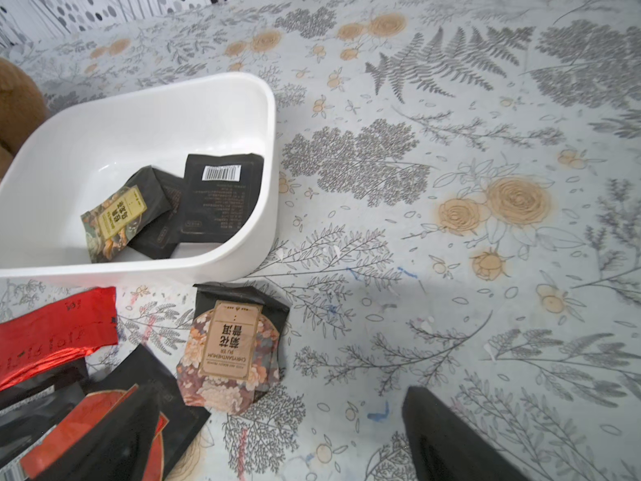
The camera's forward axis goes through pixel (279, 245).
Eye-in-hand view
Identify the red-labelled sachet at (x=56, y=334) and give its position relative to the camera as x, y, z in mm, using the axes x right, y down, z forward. (-171, 63, 209)
